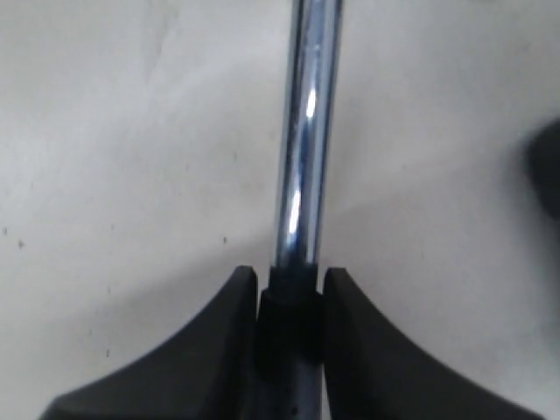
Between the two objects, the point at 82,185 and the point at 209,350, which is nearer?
the point at 209,350

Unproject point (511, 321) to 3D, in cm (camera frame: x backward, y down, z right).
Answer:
(-14.1, 4.2, 7.5)

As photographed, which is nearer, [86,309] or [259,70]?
[259,70]

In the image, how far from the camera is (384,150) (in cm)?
12.8

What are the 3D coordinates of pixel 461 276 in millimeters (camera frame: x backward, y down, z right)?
(-138, 27, 58)

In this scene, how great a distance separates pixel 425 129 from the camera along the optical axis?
0.126m

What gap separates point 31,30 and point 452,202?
133 mm

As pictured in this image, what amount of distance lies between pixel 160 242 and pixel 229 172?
0.106 ft

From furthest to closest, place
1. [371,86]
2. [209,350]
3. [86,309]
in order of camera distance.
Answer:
[86,309] → [371,86] → [209,350]

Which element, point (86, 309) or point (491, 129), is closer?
point (491, 129)

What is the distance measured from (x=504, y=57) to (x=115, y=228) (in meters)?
0.125

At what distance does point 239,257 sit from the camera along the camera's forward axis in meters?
0.138

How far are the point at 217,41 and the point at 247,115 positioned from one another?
0.87 inches

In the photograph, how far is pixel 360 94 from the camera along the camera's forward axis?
0.124m

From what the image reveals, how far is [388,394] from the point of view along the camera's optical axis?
60 mm

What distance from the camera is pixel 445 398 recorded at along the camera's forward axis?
60mm

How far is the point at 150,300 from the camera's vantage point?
143 millimetres

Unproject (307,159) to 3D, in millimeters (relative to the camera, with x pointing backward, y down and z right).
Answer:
(-110, -8, 7)

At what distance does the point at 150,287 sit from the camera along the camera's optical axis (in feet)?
0.467

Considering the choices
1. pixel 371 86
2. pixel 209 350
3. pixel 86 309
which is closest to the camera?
pixel 209 350

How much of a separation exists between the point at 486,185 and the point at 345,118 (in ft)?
0.153

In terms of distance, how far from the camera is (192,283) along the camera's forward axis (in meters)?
0.141
